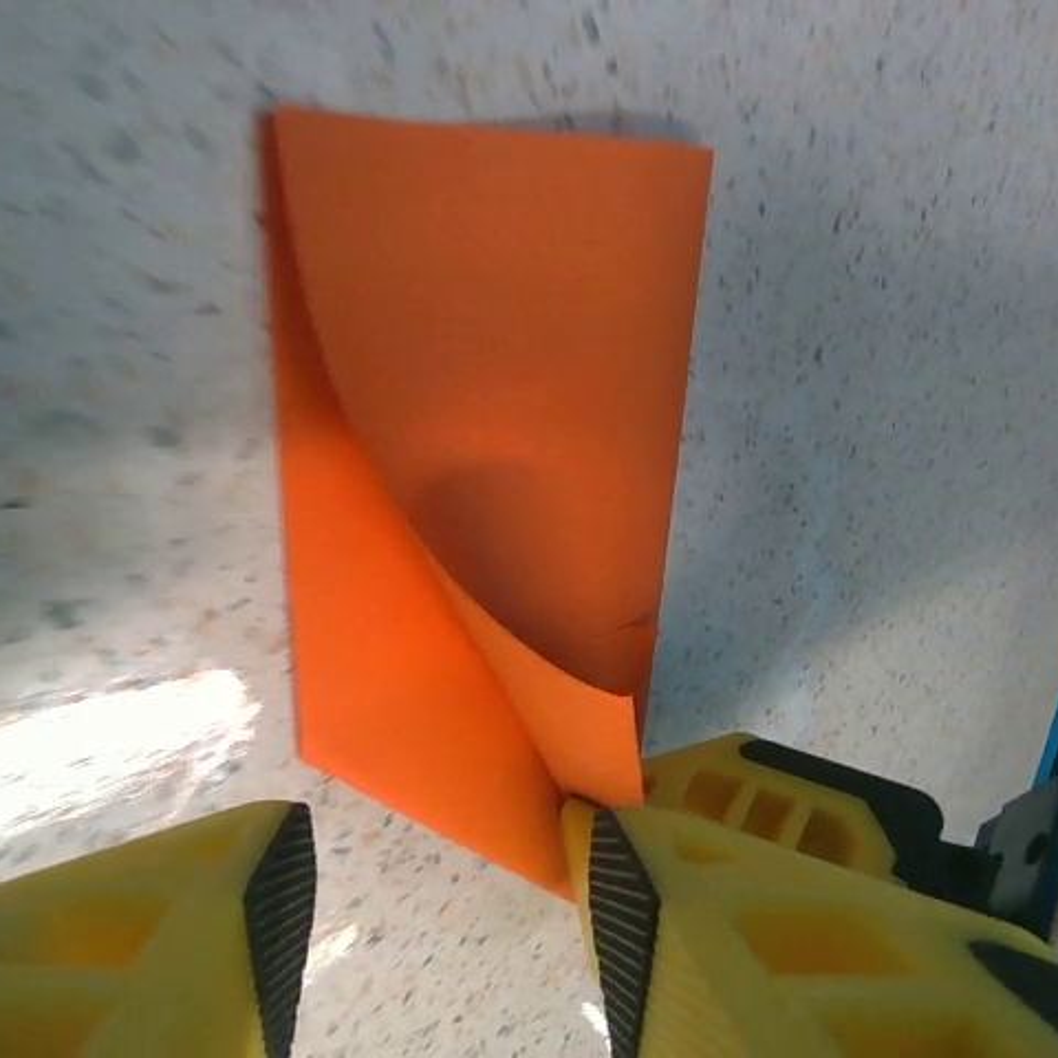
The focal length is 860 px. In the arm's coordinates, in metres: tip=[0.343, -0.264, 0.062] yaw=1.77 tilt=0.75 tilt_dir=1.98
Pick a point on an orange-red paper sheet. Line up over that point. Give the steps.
Orange-red paper sheet: at (481, 287)
Spot straight below the gripper: (228, 674)
Error right in the picture ~ 0.050 m
Error up in the picture ~ 0.054 m
Picture right, in the arm's axes = (cos(yaw), sin(yaw)) = (cos(1.77), sin(1.77)) = (-0.198, 0.980)
Picture up, in the arm's axes = (-sin(yaw), cos(yaw)) = (-0.980, -0.198)
Move = error right * picture right + error up * picture up = 0.050 * (-0.198, 0.980) + 0.054 * (-0.980, -0.198) = (-0.063, 0.038) m
Goal = tip + move = (0.343, -0.264) + (-0.063, 0.038) = (0.280, -0.226) m
Length of the move = sqrt((-0.063)**2 + 0.038**2) = 0.074 m
Already lined up (within 0.02 m)? 0.074 >= 0.02, so no
